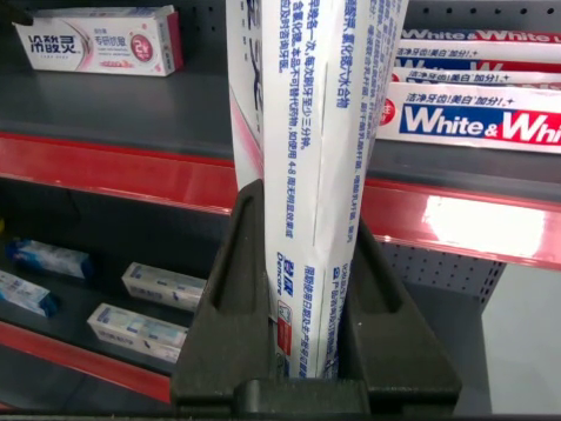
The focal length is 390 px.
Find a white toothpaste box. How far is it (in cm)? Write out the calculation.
Pixel: (162, 286)
Endpoints: (158, 301), (166, 271)
Span in the image = sqrt((166 - 158)^2 + (301 - 271)^2) = 31 px
True span ≈ 5.9 cm
Distance = focal length * true span / span in the image = 390 * 5.9 / 31 = 74.2 cm
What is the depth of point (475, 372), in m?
0.603
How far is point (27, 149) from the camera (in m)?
0.354
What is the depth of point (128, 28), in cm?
41.8
